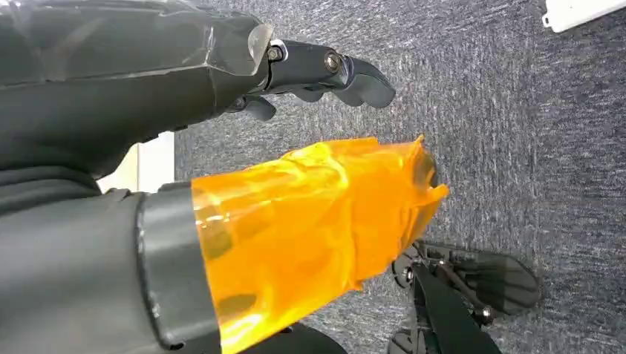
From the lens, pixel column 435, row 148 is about 503 mm away.
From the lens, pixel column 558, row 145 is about 406 mm away.
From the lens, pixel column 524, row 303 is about 425 mm away.
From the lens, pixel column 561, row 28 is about 397 mm away.
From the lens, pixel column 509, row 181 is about 441 mm away.
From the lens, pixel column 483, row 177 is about 461 mm away.
